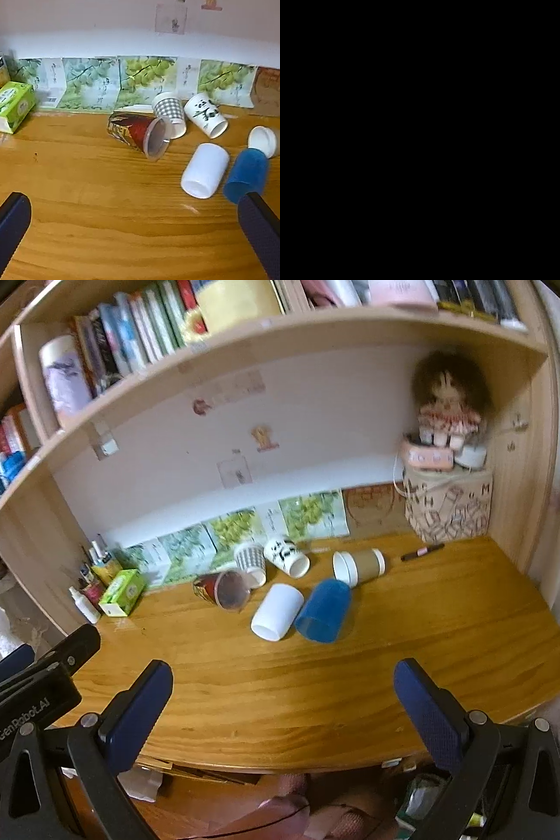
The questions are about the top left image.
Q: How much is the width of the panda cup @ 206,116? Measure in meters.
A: 0.060 meters
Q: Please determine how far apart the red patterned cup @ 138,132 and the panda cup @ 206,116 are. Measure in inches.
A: About 6.2 inches apart.
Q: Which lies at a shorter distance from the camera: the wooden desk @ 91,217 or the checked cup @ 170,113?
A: The wooden desk is closer.
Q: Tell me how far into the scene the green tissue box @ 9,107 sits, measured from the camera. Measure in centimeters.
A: The camera is 52.1 centimeters from the green tissue box @ 9,107.
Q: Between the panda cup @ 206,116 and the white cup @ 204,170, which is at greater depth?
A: The panda cup sits farther back.
